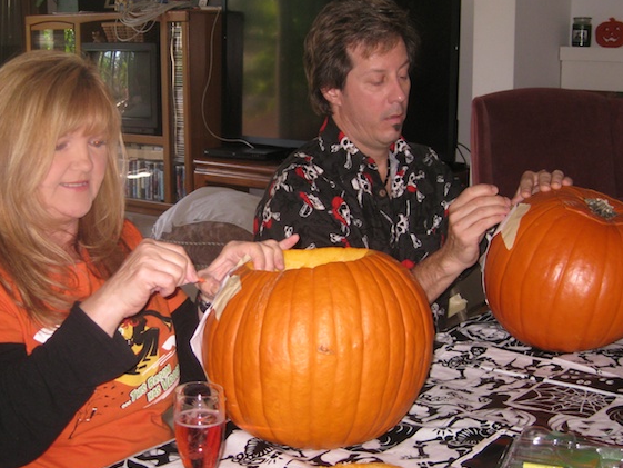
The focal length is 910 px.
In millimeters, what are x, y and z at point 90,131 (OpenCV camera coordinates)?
(-324, -150, 1331)

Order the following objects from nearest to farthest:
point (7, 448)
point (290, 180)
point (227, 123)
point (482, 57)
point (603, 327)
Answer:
point (7, 448) → point (603, 327) → point (290, 180) → point (482, 57) → point (227, 123)

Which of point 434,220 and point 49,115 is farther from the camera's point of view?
point 434,220

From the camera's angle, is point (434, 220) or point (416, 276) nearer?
point (416, 276)

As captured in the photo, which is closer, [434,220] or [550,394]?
[550,394]

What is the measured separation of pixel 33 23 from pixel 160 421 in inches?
233

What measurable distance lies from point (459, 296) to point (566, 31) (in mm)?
2719

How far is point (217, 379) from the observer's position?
1.21m

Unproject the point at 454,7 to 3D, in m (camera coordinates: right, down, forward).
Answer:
(0.72, -1.14, 4.63)

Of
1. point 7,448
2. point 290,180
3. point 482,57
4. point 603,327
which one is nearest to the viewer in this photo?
point 7,448

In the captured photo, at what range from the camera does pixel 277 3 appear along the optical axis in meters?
5.47

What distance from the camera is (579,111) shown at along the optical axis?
341cm

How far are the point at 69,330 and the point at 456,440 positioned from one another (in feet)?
1.66

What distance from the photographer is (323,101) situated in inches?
81.6

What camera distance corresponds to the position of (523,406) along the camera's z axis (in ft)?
4.20

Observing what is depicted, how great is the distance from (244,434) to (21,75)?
597mm

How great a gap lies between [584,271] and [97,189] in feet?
2.57

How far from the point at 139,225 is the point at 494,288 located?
4.99m

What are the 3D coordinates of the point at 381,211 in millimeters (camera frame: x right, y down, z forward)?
(153, -49, 2008)

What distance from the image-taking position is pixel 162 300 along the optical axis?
146 centimetres

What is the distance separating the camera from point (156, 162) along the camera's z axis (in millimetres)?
6396

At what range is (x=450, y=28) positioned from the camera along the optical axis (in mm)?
4660

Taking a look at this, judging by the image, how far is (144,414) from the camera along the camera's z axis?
4.42 ft
